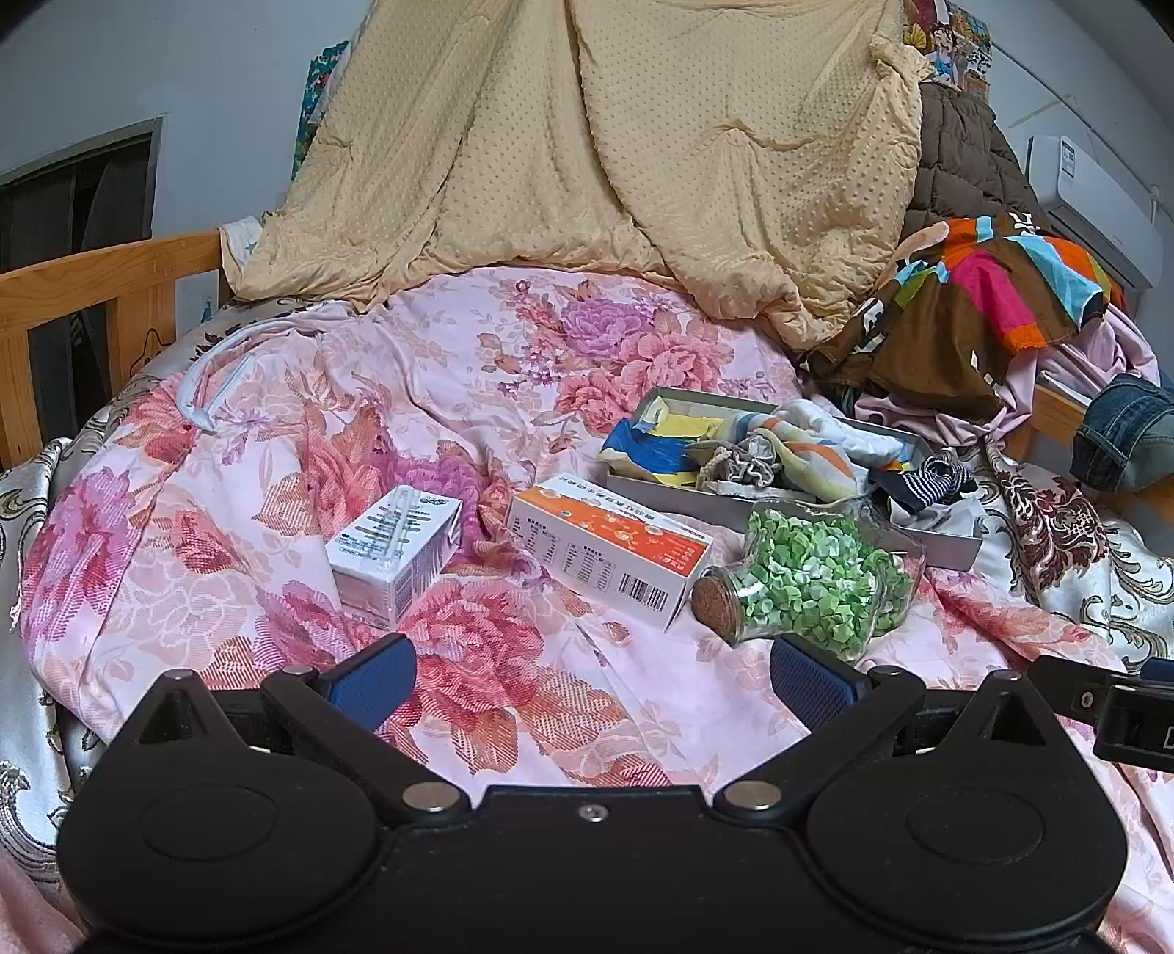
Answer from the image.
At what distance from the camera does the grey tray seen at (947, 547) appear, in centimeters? Approximately 40.5 cm.
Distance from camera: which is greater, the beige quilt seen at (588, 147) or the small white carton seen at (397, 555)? I think the beige quilt.
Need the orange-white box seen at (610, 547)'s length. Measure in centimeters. 12.5 cm or so.
